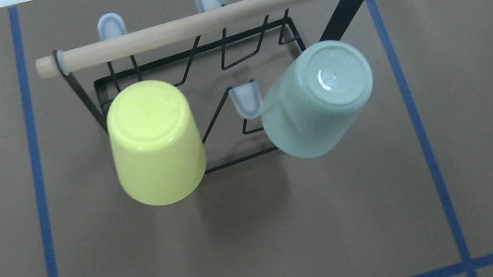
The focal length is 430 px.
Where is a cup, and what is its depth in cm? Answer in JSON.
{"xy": [313, 105], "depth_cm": 30.7}
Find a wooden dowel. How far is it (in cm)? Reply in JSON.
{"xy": [96, 54], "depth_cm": 28.9}
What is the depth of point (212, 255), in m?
0.431
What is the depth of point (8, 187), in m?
0.448
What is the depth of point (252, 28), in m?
0.489
